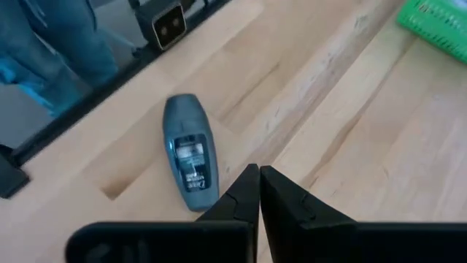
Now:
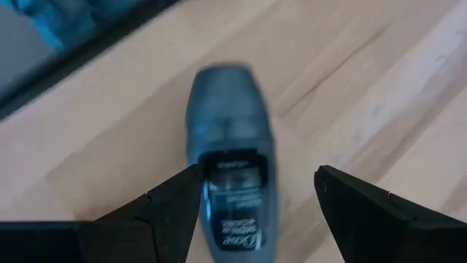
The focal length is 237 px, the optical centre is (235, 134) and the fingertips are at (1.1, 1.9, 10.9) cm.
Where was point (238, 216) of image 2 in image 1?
[194, 171]
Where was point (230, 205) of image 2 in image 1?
[189, 165]
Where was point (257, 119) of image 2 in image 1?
[200, 119]
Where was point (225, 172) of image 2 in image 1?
[184, 147]
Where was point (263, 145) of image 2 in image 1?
[203, 132]
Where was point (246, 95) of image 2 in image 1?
[193, 108]
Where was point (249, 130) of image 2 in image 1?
[195, 125]
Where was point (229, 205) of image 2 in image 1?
[189, 165]
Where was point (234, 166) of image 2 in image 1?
[188, 143]
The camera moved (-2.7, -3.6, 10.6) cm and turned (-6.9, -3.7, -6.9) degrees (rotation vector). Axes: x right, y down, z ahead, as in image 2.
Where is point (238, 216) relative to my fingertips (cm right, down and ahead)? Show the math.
In image 1: (194, 171)
Lens distortion: small
With the camera's turn undone = (194, 171) rotated by (6.9, 3.7, 6.9) degrees = (208, 138)
Parallax in y = 138 - 216 = -78 px
Pixels from centre = 138 - 134 = 4 px
Depth = (focal length * move down - pixels from centre * move ahead) / parallax = (237 * (-3.6) - 4 * 10.6) / (-78) = (-853.2 - 42.4) / (-78) = -895.6 / (-78) = 11.5 cm
Right of the camera = (x - centre x) * depth / focal length = (238 - 235) * 11.5 / 237 = 0.1 cm
Down from the camera = (y - centre y) * depth / focal length = (216 - 134) * 11.5 / 237 = 4.0 cm
From the fingertips = (right, down, depth) - fingertips = (0.1, 4.0, 11.5) - (1.1, 1.9, 10.9) = (-1.0, 2.1, 0.6) cm
Would the fingertips close on that exact spot? no
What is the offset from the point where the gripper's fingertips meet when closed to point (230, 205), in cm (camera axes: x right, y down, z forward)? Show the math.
In image 1: (189, 165)
Lens distortion: small
With the camera's turn undone = (189, 165) rotated by (6.9, 3.7, 6.9) degrees = (203, 131)
Parallax in y = 131 - 205 = -74 px
Pixels from centre = 131 - 134 = -3 px
Depth = (focal length * move down - pixels from centre * move ahead) / parallax = (237 * (-3.6) - (-3) * 10.6) / (-74) = (-853.2 - (-31.8)) / (-74) = -821.4 / (-74) = 11.1 cm
Right of the camera = (x - centre x) * depth / focal length = (230 - 235) * 11.1 / 237 = -0.2 cm
Down from the camera = (y - centre y) * depth / focal length = (205 - 134) * 11.1 / 237 = 3.3 cm
From the fingertips = (right, down, depth) - fingertips = (-0.2, 3.3, 11.1) - (1.1, 1.9, 10.9) = (-1.3, 1.4, 0.2) cm
Would the fingertips close on that exact spot? maybe
